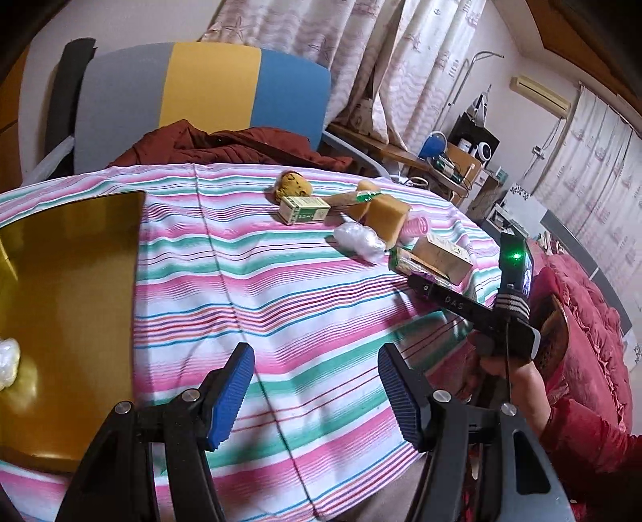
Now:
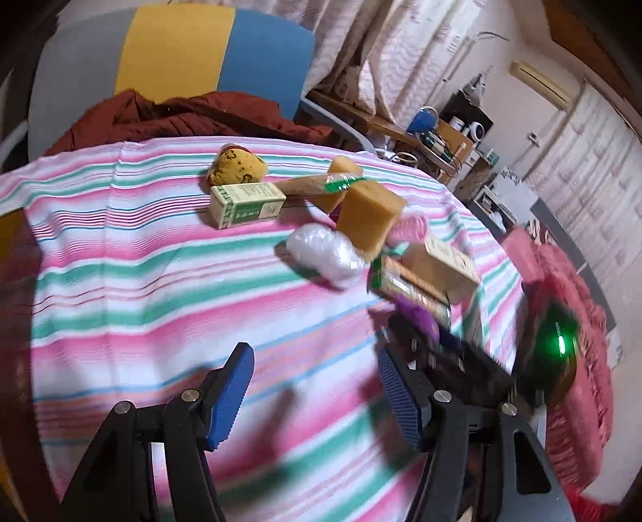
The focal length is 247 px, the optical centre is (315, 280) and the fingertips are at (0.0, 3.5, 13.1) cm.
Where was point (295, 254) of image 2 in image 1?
[339, 241]
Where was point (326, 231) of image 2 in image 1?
[359, 225]
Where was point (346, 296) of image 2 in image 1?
[374, 268]
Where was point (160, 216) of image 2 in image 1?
[243, 214]
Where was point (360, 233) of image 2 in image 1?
[380, 229]
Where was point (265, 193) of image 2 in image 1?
[316, 203]
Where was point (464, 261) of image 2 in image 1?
[459, 249]
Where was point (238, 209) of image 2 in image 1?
[301, 211]
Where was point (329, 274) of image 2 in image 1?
[362, 252]
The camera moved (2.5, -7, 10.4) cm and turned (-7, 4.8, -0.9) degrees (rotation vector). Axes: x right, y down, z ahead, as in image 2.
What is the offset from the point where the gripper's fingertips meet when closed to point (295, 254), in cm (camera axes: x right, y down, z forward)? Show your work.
Same point in image 1: (339, 241)
Lens distortion: small
With the camera's turn undone = (339, 241) rotated by (7, -4.8, 0.9) degrees = (319, 210)
Shift in y = 210 − 254 = -44 px
Pixels from centre = 210 − 280 = -70 px
Depth = (focal length × move down − pixels from centre × move ahead) ÷ shift = (247 × (-7) − (-70) × 10.4) ÷ (-44) = (-1729 − (-728)) ÷ (-44) = -1001 ÷ (-44) = 22.8 cm
Right of the camera = (x − centre x) × depth ÷ focal length = (295 − 315) × 22.8 ÷ 247 = -1.8 cm
Down from the camera = (y − centre y) × depth ÷ focal length = (254 − 280) × 22.8 ÷ 247 = -2.4 cm
Offset = (right, down, depth) − fingertips = (-1.8, -2.4, 22.8) − (0.0, 3.5, 13.1) = (-1.8, -5.9, 9.7) cm
Between the fingers? no
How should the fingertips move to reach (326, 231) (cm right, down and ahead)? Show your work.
Same point in image 1: (359, 225)
Lens distortion: small
With the camera's turn undone = (359, 225) rotated by (7, -4.8, 0.9) degrees = (340, 194)
Shift in y = 194 − 231 = -37 px
Pixels from centre = 194 − 280 = -86 px
Depth = (focal length × move down − pixels from centre × move ahead) ÷ shift = (247 × (-7) − (-86) × 10.4) ÷ (-37) = (-1729 − (-894.4)) ÷ (-37) = -834.6 ÷ (-37) = 22.6 cm
Right of the camera = (x − centre x) × depth ÷ focal length = (326 − 315) × 22.6 ÷ 247 = 1.0 cm
Down from the camera = (y − centre y) × depth ÷ focal length = (231 − 280) × 22.6 ÷ 247 = -4.5 cm
Offset = (right, down, depth) − fingertips = (1.0, -4.5, 22.6) − (0.0, 3.5, 13.1) = (1.0, -8.0, 9.5) cm
Between the fingers? no
